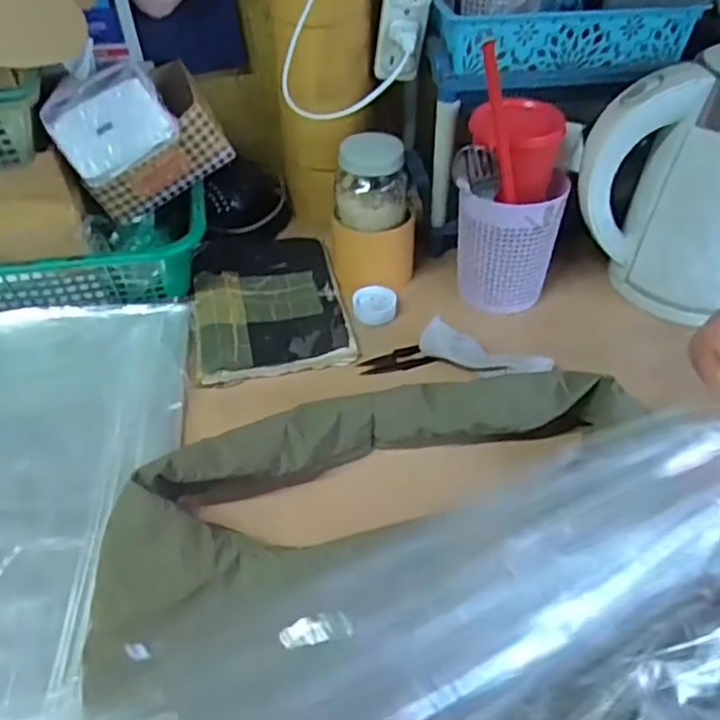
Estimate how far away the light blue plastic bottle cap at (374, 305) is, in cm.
64.1
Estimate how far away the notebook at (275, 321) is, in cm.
65.3
